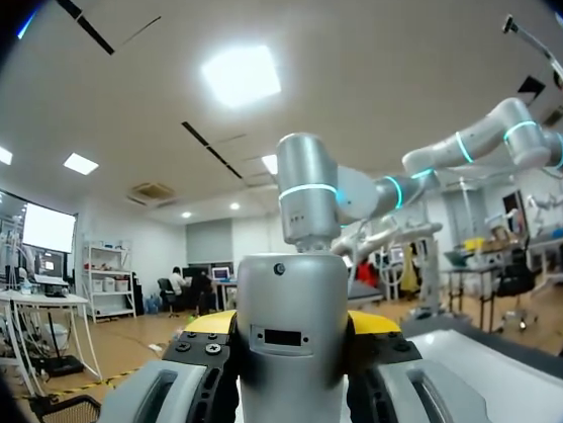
Estimate the real-world distance between the probe located at x=291, y=355 and pixel x=156, y=63. In cm, please. 218
Range to pixel x=156, y=63 (cm)? 131
At what distance from the camera does the probe located at x=291, y=355 appear (cm)? 7
what depth is pixel x=349, y=64 at
In cm, please. 159
